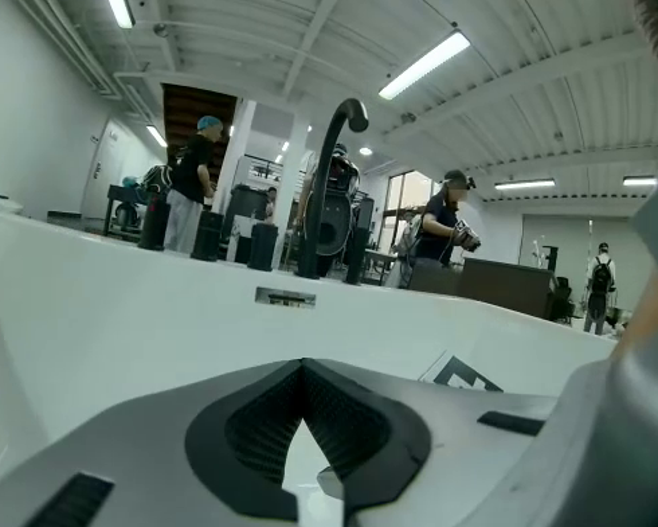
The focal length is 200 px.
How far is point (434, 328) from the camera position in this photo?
55.8 centimetres

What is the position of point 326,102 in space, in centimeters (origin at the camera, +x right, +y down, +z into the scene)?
(2.3, -254.7, 271.6)

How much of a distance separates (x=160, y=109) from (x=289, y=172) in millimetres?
3241

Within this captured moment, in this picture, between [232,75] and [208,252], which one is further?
[232,75]

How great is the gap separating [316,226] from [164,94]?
13.564 feet

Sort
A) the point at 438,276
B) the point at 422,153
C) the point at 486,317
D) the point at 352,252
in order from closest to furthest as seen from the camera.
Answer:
the point at 352,252, the point at 486,317, the point at 438,276, the point at 422,153

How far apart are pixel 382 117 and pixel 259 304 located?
12.013 feet

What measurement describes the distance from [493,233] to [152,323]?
6821mm

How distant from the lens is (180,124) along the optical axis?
2.703 meters

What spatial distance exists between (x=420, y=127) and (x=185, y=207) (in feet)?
10.845

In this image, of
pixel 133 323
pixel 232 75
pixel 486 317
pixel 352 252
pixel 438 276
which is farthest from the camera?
pixel 232 75

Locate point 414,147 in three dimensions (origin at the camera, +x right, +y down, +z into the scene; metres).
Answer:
(1.698, -2.235, 3.519)

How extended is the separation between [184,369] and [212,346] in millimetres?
76

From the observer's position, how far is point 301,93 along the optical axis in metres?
2.563

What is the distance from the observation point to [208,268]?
0.309 metres

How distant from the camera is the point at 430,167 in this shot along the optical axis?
13.021 feet

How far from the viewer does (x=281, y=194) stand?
8.849ft

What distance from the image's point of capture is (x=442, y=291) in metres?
1.214

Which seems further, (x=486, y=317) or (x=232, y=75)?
(x=232, y=75)

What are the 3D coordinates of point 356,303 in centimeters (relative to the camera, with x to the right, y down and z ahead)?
(6.0, 8.5, 43.4)

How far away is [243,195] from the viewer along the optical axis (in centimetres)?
276.1

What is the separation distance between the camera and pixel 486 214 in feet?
16.587

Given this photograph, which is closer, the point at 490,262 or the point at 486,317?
the point at 486,317
